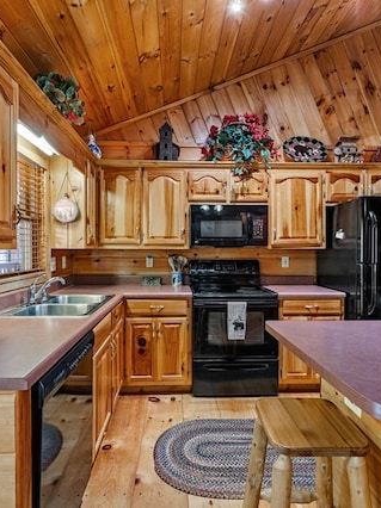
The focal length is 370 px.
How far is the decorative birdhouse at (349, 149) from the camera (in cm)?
360.5
